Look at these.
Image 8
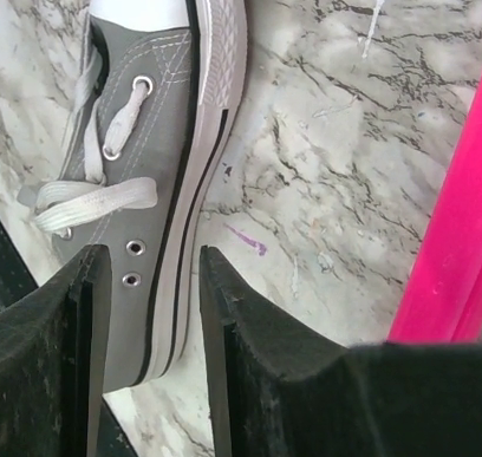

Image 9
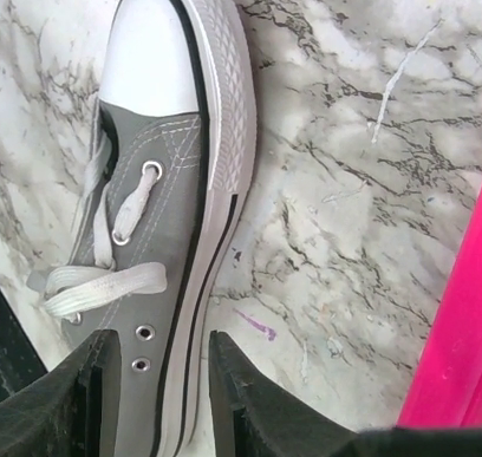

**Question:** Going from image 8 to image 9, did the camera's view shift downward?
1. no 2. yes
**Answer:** 1

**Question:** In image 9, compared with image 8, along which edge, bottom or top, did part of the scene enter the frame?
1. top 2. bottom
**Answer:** 1

